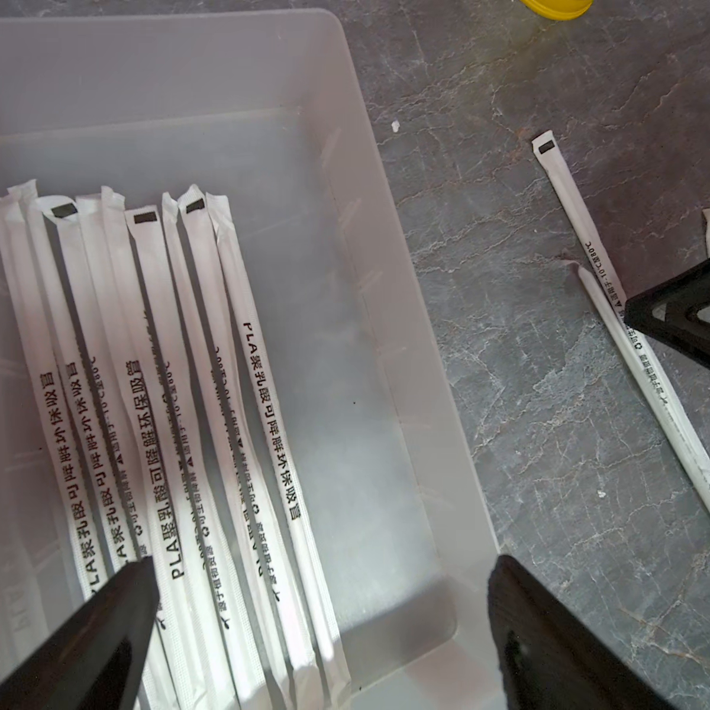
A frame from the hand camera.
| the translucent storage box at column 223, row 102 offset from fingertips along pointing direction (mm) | 181 |
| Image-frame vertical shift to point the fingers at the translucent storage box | up |
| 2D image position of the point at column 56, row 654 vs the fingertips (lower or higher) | lower |
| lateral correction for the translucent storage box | left |
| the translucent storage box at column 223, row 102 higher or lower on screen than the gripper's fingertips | higher |
